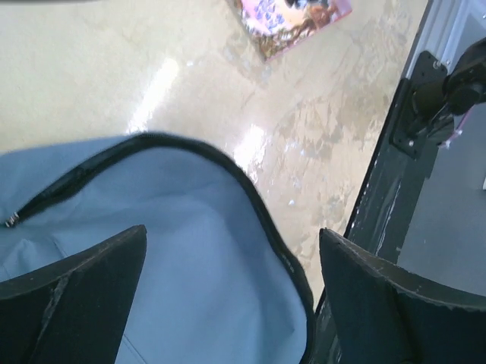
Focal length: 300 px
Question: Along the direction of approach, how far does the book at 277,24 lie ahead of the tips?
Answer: Approximately 15.2 inches.

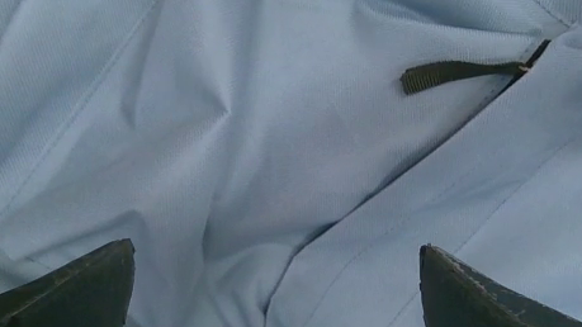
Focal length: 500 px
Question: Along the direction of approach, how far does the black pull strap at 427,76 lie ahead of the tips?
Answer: Approximately 3.3 inches.

